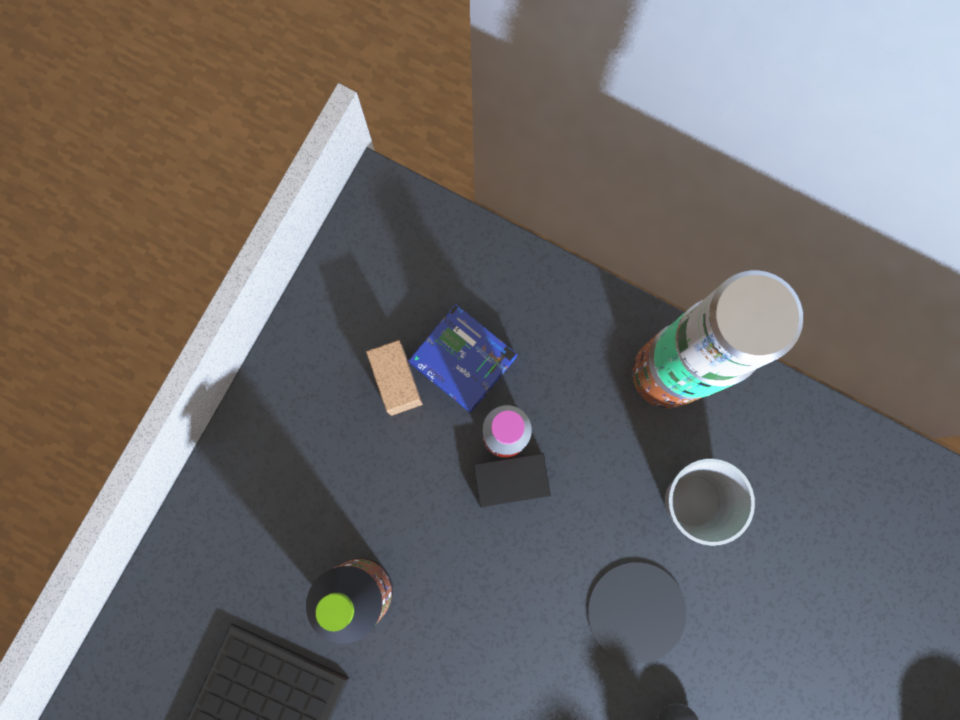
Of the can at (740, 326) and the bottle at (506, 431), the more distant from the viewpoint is the bottle.
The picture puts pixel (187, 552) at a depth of 100.4 cm.
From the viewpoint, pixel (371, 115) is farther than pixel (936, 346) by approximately 55.7 cm.
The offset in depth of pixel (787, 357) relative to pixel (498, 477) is 95.4 cm.
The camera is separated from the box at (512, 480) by 98.8 cm.
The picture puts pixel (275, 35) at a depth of 207.1 cm.
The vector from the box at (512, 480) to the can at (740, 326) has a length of 36.5 cm.
